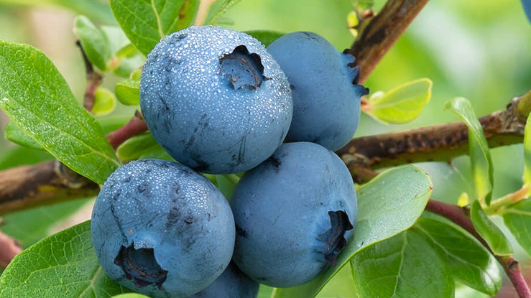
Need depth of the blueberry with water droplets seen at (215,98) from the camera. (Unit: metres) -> Looks like 0.140 metres.
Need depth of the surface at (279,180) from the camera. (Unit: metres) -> Looks like 0.147 metres.
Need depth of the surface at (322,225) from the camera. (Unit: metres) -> Looks like 0.147 metres.
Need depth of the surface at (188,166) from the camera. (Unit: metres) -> Looks like 0.145 metres.
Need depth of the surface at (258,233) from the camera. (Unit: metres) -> Looks like 0.148 metres.
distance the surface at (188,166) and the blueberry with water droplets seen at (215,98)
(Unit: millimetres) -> Around 9 millimetres, point to point.
